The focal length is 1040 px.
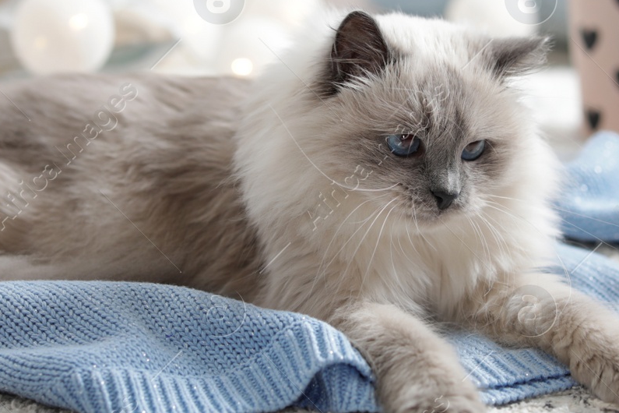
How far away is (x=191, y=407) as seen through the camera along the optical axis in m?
1.15

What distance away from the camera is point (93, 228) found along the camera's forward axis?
1.39 metres

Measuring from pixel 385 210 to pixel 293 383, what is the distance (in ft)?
0.74

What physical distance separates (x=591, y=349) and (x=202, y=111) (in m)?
0.62

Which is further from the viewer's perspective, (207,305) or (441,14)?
(441,14)

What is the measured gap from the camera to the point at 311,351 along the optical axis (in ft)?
3.73

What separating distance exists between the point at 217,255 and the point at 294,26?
96cm

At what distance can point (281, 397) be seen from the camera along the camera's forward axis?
1.14m

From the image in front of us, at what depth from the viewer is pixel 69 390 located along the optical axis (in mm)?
1144

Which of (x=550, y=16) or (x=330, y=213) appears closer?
(x=330, y=213)

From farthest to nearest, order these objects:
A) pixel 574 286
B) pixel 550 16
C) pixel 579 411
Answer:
pixel 550 16, pixel 574 286, pixel 579 411

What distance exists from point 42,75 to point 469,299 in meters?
0.74

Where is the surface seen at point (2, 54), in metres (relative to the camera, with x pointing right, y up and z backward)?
(-0.61, 0.30, -2.11)

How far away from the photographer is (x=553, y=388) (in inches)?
46.7

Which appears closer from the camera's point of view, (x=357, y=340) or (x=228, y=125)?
(x=357, y=340)

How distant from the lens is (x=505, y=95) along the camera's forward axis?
1.27 meters

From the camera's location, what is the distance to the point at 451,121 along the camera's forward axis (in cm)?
119

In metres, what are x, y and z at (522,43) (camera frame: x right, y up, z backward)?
(0.26, 0.20, -1.26)

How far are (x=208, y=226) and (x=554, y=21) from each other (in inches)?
56.9

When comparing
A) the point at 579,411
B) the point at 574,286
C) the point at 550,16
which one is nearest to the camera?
the point at 579,411

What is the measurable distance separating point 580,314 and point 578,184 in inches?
16.0

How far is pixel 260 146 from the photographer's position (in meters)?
1.30

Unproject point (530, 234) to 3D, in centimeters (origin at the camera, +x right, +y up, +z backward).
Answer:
(28, -4, -132)
